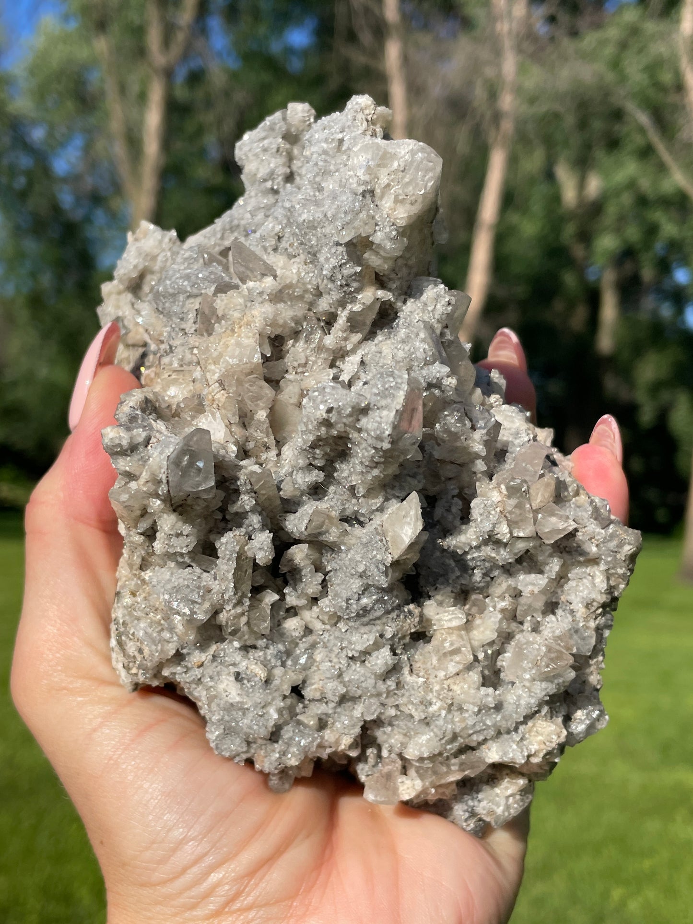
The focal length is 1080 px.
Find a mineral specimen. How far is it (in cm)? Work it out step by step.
Position in the image: (349, 495)
Endpoints: (239, 146), (466, 828)
Size in the image = √((466 - 239)² + (828 - 146)²) = 719 px
Physical size ≈ 14.3 cm
Depth = focal length · physical size / size in the image = 1080 · 14.3 / 719 = 21.5 cm
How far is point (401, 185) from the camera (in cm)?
20.8
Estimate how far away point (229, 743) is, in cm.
21.0
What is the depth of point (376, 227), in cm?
20.9
